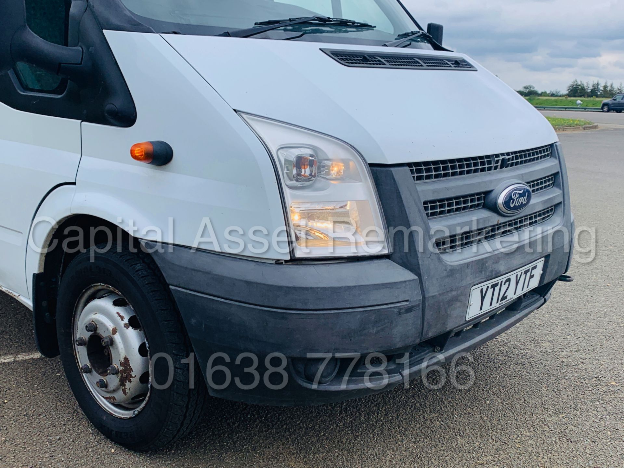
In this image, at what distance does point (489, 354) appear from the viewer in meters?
3.19

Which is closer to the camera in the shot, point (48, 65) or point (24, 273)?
point (48, 65)

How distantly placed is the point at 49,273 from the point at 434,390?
188cm

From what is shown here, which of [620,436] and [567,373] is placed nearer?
[620,436]

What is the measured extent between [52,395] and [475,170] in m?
2.19

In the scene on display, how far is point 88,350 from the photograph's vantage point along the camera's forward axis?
7.82ft

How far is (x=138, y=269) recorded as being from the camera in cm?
207

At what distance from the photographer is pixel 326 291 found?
1785 mm

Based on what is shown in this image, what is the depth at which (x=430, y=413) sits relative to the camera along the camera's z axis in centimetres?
262

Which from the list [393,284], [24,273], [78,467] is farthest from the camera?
[24,273]

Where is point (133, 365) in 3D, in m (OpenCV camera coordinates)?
(-0.68, 0.50, 2.19)

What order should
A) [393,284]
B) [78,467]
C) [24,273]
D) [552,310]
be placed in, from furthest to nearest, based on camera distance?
[552,310], [24,273], [78,467], [393,284]

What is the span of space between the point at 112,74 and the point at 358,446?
1750 mm

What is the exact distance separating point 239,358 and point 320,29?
4.90ft

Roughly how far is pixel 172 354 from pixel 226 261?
1.45 feet

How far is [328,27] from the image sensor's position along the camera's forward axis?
259 centimetres

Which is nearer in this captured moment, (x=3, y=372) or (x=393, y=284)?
(x=393, y=284)

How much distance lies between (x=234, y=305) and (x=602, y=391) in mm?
2006

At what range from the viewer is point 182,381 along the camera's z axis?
2.08 metres

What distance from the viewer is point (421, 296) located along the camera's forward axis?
1.91m

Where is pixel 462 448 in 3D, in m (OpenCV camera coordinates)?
(0.62, 0.88, 2.36)

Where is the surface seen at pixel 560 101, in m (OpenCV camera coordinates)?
(18.95, -10.06, 43.69)

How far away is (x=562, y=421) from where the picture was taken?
8.37ft
